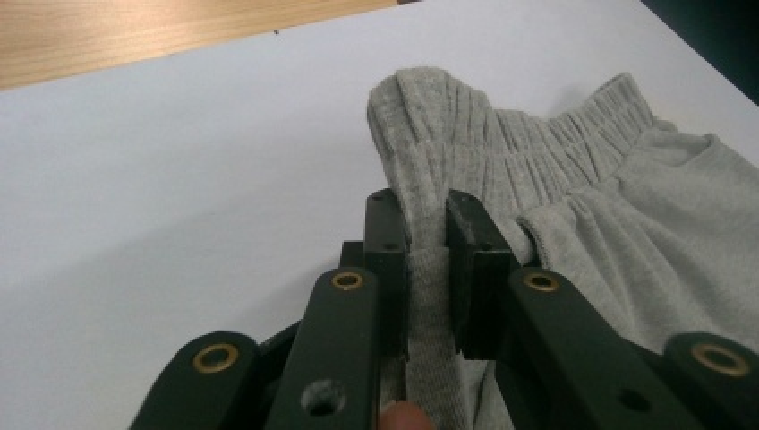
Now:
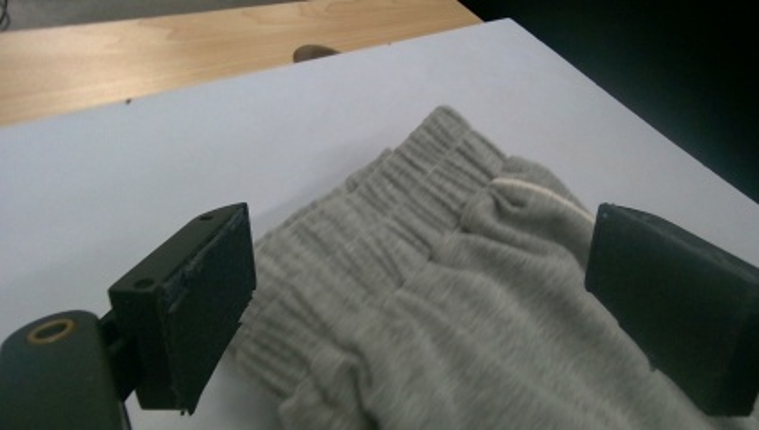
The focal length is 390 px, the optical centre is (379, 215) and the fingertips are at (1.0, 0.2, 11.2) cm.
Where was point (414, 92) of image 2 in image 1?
[515, 38]
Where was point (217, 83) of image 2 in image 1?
[345, 19]
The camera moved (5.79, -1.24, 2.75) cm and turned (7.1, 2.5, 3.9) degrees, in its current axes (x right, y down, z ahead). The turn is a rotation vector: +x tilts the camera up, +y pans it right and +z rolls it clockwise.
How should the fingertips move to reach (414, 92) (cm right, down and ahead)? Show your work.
In image 1: (515, 38)
Lens distortion: small
Corrected for the turn = (515, 38) rotated by (-7.1, -2.5, -3.9) degrees = (480, 88)
Shift in x = 480 − 414 = 66 px
Pixels from centre = 480 − 379 = 101 px
Depth = (focal length × move right − pixels from centre × move ahead) ÷ shift = (390 × 5.79 − 101 × 2.75) ÷ 66 = (2258.1 − 277.75) ÷ 66 = 1980.35 ÷ 66 = 30.0 cm
Right of the camera = (x − centre x) × depth ÷ focal length = (414 − 379) × 30.0 ÷ 390 = 2.7 cm
Down from the camera = (y − centre y) × depth ÷ focal length = (92 − 215) × 30.0 ÷ 390 = -9.5 cm
Offset = (right, down, depth) − fingertips = (2.7, -9.5, 30.0) − (1.0, 0.2, 11.2) = (1.7, -9.7, 18.8) cm
Would the fingertips close on that exact spot? no
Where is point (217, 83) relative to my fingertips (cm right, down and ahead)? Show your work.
In image 1: (345, 19)
Lens distortion: small
Corrected for the turn = (345, 19) rotated by (-7.1, -2.5, -3.9) degrees = (319, 79)
Shift in x = 319 − 217 = 102 px
Pixels from centre = 319 − 379 = -60 px
Depth = (focal length × move right − pixels from centre × move ahead) ÷ shift = (390 × 5.79 − (-60) × 2.75) ÷ 102 = (2258.1 − (-165)) ÷ 102 = 2423.1 ÷ 102 = 23.8 cm
Right of the camera = (x − centre x) × depth ÷ focal length = (217 − 379) × 23.8 ÷ 390 = -9.9 cm
Down from the camera = (y − centre y) × depth ÷ focal length = (83 − 215) × 23.8 ÷ 390 = -8.1 cm
Offset = (right, down, depth) − fingertips = (-9.9, -8.1, 23.8) − (1.0, 0.2, 11.2) = (-10.9, -8.3, 12.6) cm
Would the fingertips close on that exact spot? no
